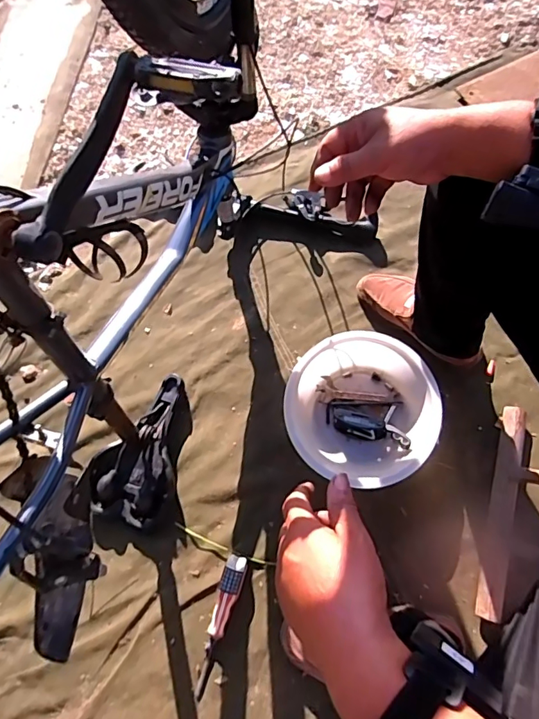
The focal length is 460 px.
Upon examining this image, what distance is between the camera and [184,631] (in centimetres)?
76.6

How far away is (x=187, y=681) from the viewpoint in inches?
29.47

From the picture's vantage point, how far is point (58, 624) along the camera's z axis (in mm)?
724

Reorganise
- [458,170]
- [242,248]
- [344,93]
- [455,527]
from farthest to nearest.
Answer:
[344,93], [242,248], [455,527], [458,170]

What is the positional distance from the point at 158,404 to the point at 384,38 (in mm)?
1054

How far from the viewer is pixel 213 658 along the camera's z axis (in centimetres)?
74.6

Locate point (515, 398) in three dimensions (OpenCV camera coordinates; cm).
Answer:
(43.2, 6.6, 79.0)

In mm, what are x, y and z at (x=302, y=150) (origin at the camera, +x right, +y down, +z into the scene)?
(77, -484, 1021)

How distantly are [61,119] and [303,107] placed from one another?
1.951 ft

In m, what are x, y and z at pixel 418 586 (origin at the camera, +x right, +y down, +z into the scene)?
(0.236, 0.352, 0.751)

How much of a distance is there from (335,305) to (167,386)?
347 mm

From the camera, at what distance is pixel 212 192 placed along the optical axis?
0.75 meters

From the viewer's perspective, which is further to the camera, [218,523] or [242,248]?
[242,248]

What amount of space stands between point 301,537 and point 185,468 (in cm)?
50.1

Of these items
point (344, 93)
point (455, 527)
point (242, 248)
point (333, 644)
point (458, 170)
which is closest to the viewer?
point (333, 644)

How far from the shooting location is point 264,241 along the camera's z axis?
3.008ft

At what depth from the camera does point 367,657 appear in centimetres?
31.4

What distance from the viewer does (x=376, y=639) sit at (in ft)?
1.04

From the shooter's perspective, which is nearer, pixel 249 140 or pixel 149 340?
pixel 149 340

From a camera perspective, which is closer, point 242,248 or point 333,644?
point 333,644

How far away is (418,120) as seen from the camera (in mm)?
364

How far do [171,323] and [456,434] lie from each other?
567 mm

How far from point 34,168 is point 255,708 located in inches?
44.29
